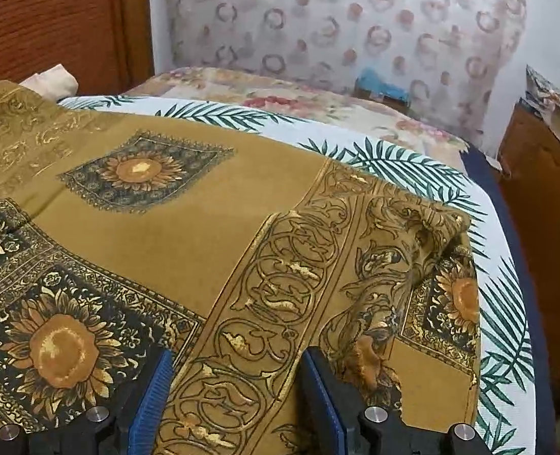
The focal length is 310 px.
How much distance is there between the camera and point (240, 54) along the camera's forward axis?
6.222 ft

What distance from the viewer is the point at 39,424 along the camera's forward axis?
0.238 feet

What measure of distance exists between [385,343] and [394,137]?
1.07m

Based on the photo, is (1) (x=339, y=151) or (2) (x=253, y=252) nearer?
(2) (x=253, y=252)

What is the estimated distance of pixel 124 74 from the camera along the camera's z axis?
3.813 ft

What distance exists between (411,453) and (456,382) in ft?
0.28

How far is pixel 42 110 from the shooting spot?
0.29 meters

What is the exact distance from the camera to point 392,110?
49.35 inches

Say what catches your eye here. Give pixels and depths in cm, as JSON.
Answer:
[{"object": "palm-leaf bed sheet", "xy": [502, 323], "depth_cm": 15.7}]

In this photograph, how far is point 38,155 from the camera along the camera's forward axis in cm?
22.8

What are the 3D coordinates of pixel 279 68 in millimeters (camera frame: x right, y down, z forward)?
(28, -1066, 1905)

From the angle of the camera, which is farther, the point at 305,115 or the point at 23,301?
the point at 305,115

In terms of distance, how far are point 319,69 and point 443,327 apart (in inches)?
79.45

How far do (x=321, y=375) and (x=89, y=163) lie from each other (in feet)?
0.75

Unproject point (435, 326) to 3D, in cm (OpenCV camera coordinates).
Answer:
(8.4, 4.8, 14.5)

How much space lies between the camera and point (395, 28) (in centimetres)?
153.2

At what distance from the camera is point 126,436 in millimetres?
59

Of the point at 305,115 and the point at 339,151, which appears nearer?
the point at 339,151
